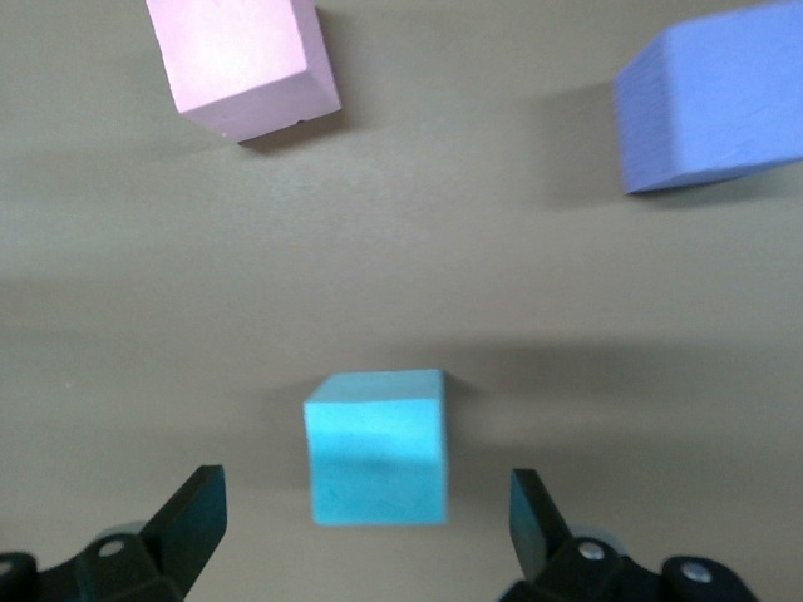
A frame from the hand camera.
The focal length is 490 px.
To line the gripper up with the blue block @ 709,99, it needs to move 13.5 cm right.
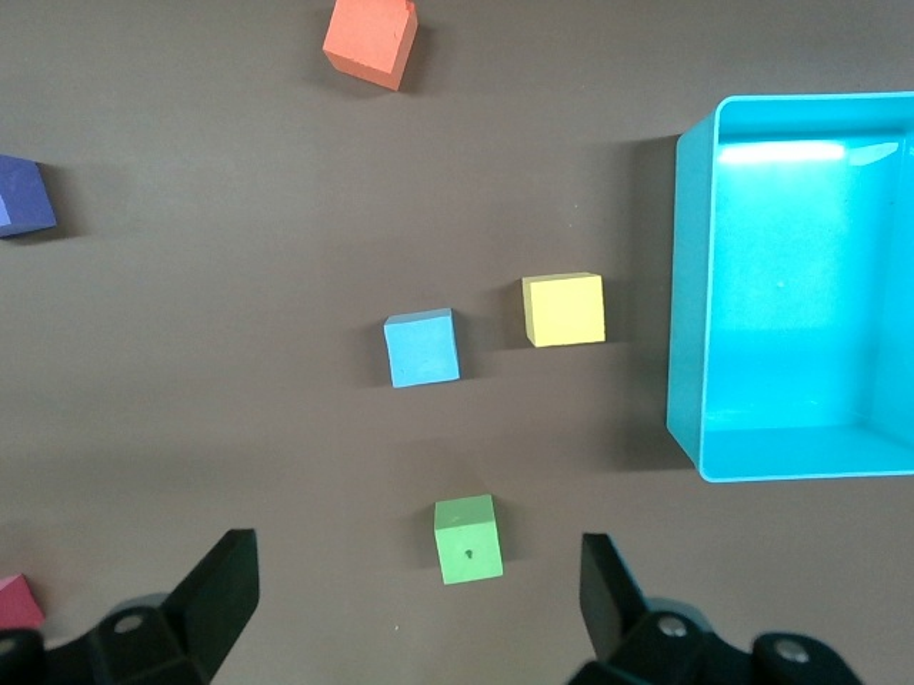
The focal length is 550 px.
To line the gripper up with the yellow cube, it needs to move 10.5 cm right.
